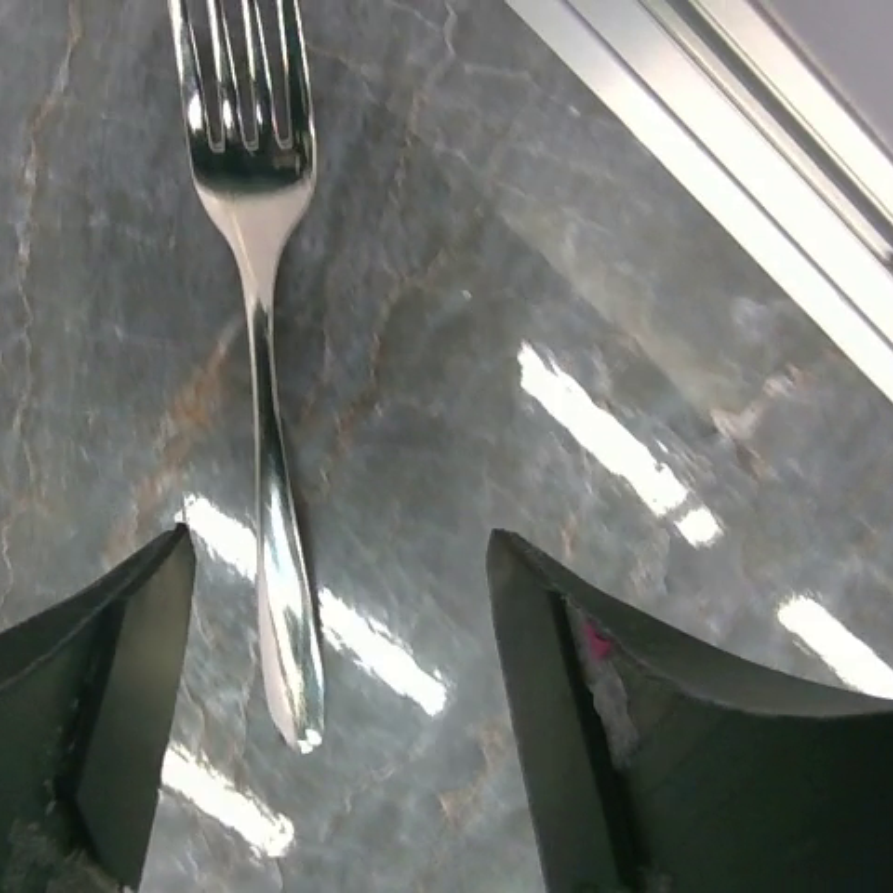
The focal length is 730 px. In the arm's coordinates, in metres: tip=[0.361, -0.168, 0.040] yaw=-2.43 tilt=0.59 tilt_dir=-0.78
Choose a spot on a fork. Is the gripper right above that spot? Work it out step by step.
Fork: pixel (252, 157)
Going straight down, the gripper lands at: (348, 500)
Gap right in the image: about -0.018 m
Gap up in the image: about 0.077 m
Image right, in the arm's axes = (cos(yaw), sin(yaw)) = (cos(-2.43), sin(-2.43)) = (-0.757, -0.653)
Image up, in the arm's axes = (-sin(yaw), cos(yaw)) = (0.653, -0.757)
Move = gap right * image right + gap up * image up = -0.018 * (-0.757, -0.653) + 0.077 * (0.653, -0.757) = (0.064, -0.047) m
Target = tip + move = (0.361, -0.168) + (0.064, -0.047) = (0.425, -0.215) m
Length of the move = sqrt(0.064^2 + (-0.047)^2) = 0.079 m
Lined up (within 0.02 m)? 0.079 >= 0.02, so no
